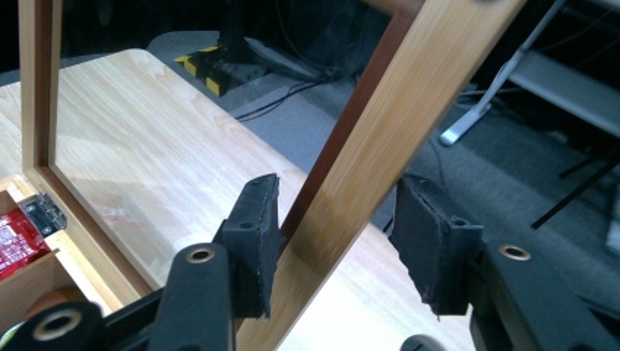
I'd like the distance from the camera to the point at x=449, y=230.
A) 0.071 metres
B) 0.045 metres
A)
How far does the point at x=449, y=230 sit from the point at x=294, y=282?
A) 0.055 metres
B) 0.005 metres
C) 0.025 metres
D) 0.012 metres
A)
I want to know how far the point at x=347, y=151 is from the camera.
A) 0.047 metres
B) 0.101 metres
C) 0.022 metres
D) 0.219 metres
B)
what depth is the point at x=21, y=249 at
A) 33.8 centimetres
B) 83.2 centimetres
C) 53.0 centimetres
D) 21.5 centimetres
D)
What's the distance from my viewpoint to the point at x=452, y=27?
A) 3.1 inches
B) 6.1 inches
A)
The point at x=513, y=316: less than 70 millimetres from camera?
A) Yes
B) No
A)
